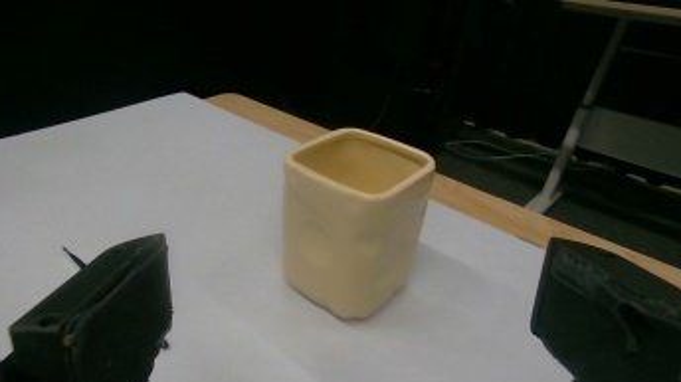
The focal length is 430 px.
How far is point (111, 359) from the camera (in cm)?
7.0
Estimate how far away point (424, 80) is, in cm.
173.3
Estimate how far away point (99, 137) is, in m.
0.549
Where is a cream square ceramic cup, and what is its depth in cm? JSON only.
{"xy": [357, 218], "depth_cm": 25.8}
